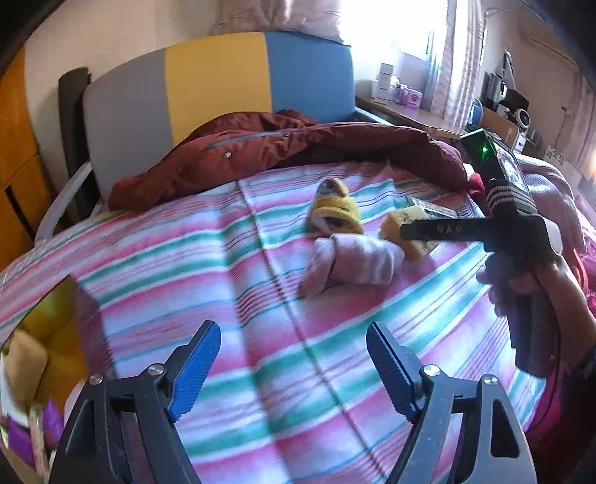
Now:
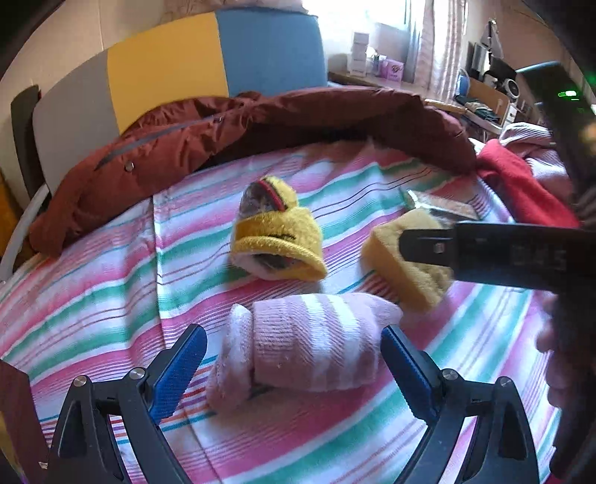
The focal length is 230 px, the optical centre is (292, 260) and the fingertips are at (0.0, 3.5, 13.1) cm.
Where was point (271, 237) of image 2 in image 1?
[337, 208]
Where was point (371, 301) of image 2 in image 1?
[390, 245]
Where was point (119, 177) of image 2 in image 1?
[218, 161]
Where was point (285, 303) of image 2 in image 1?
[348, 235]
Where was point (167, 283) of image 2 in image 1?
[265, 231]
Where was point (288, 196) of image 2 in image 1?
[345, 190]
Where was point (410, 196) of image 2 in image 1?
[412, 201]
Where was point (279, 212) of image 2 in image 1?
[340, 196]
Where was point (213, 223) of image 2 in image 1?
[290, 202]
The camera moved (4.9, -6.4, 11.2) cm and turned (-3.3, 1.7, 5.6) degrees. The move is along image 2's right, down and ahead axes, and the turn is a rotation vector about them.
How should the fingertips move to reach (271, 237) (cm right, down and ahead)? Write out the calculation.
In image 1: (337, 208)
Lens distortion: small
Corrected for the turn = (337, 208) rotated by (3.3, -1.7, -5.6) degrees = (325, 190)
Shift in x = 325 − 271 = 54 px
Pixels from centre = 325 − 292 = 33 px
Depth = (focal length × move right − pixels from centre × move ahead) ÷ shift = (230 × 4.9 − 33 × 11.2) ÷ 54 = (1127 − 369.6) ÷ 54 = 757.4 ÷ 54 = 14.0 cm
Right of the camera = (x − centre x) × depth ÷ focal length = (271 − 292) × 14.0 ÷ 230 = -1.3 cm
Down from the camera = (y − centre y) × depth ÷ focal length = (237 − 260) × 14.0 ÷ 230 = -1.4 cm
From the fingertips = (right, down, depth) − fingertips = (-1.3, -1.4, 14.0) − (0.0, 3.5, 13.1) = (-1.3, -4.9, 0.9) cm
Between the fingers? no
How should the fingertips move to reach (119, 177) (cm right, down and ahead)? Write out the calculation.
In image 1: (218, 161)
Lens distortion: too large to triangulate
Depth by eye ≈ 17.8 cm
Right of the camera ≈ -18.1 cm
Down from the camera ≈ -8.7 cm
From the fingertips = (right, down, depth) − fingertips = (-18.1, -8.7, 17.8) − (0.0, 3.5, 13.1) = (-18.1, -12.2, 4.7) cm
Between the fingers? no
